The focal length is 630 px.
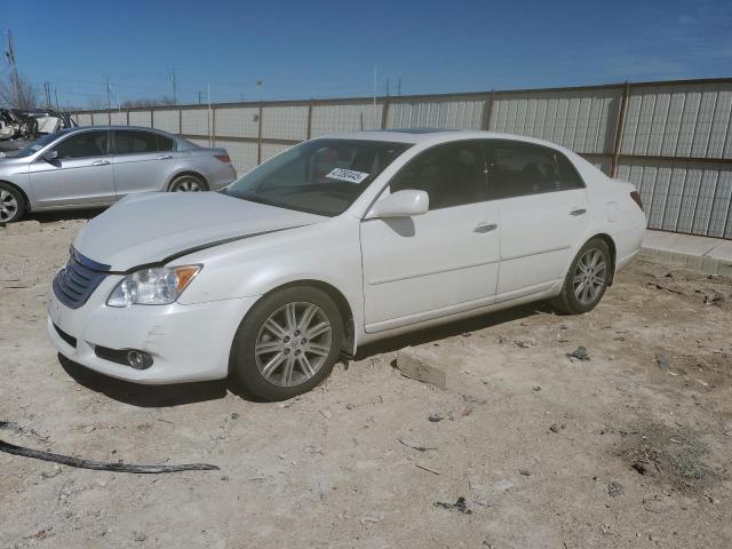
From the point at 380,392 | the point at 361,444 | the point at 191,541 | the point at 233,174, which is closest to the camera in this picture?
the point at 191,541

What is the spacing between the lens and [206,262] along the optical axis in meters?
3.41

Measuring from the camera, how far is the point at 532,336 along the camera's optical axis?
17.0 feet

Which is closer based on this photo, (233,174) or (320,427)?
(320,427)

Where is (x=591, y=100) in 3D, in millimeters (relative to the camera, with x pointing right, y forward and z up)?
(3786, 10539, 2923)

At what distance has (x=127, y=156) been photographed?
9.72 meters

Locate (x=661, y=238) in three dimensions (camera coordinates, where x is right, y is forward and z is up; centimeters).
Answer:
(439, 934, 53)

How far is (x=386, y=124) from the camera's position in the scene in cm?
1389

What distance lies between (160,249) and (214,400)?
0.98 metres

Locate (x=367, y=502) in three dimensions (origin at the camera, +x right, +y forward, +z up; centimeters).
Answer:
(1, 288, -105)

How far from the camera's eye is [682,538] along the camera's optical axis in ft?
8.82

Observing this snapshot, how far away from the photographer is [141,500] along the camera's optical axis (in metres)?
2.83

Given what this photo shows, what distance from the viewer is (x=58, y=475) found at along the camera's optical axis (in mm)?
2992

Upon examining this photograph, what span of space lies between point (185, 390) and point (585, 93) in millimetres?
9044

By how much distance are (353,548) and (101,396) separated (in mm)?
2026

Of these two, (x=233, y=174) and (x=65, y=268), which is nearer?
(x=65, y=268)

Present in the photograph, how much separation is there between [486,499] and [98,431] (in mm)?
2076

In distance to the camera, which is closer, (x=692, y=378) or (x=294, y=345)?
(x=294, y=345)

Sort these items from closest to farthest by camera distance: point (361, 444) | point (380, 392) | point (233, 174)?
point (361, 444) → point (380, 392) → point (233, 174)

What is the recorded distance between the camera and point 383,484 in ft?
9.94

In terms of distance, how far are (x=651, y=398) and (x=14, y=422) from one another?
3.84 metres

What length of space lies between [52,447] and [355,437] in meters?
1.57

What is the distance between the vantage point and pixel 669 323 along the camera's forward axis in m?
5.73
